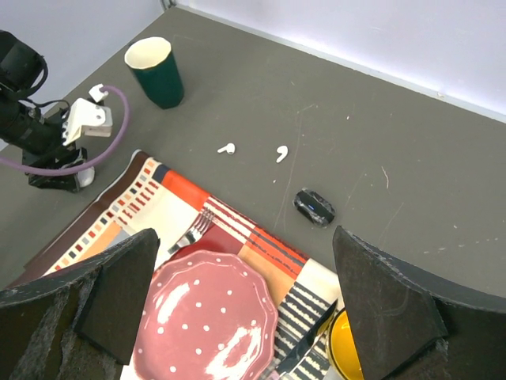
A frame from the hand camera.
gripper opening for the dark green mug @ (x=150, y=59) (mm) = 73
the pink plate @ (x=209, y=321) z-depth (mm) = 417
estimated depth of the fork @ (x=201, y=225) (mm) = 491
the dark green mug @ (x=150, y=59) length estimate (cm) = 12.8
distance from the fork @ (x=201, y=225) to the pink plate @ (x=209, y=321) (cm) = 14.4
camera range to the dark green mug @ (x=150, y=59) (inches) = 22.1
